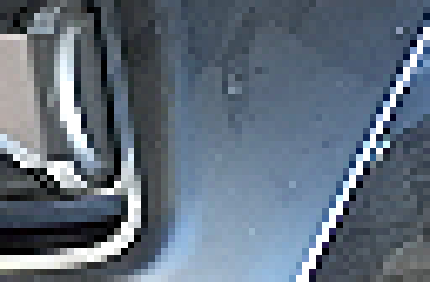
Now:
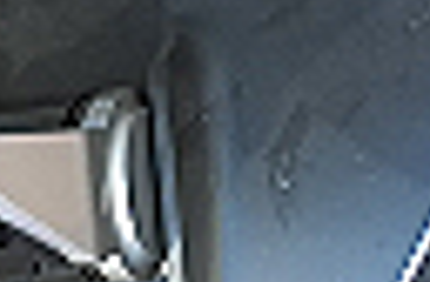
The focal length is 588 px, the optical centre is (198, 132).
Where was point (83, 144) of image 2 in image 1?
[27, 46]
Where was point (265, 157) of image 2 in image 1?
[218, 64]
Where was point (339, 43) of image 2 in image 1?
out of view
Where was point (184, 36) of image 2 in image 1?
out of view
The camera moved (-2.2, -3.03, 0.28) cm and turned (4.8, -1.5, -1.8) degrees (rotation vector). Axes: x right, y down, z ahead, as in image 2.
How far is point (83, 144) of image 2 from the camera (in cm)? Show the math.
In image 1: (27, 46)
Lens distortion: small
With the camera's turn undone = (27, 46) rotated by (-4.8, 1.5, 1.8) degrees = (47, 91)
Shift in y = 91 - 144 = -53 px
Pixels from centre = 91 - 132 = -41 px
Depth = (focal length × move down - pixels from centre × move ahead) / shift = (588 × (-3.03) - (-41) × 0.28) / (-53) = (-1781.64 - (-11.48)) / (-53) = -1770.16 / (-53) = 33.4 cm
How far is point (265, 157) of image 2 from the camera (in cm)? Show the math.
In image 1: (218, 64)
Lens distortion: small
With the camera's turn undone = (218, 64) rotated by (-4.8, 1.5, 1.8) degrees = (235, 114)
Shift in y = 114 - 157 = -43 px
Pixels from centre = 114 - 132 = -18 px
Depth = (focal length × move down - pixels from centre × move ahead) / shift = (588 × (-3.03) - (-18) × 0.28) / (-43) = (-1781.64 - (-5.04)) / (-43) = -1776.6 / (-43) = 41.3 cm
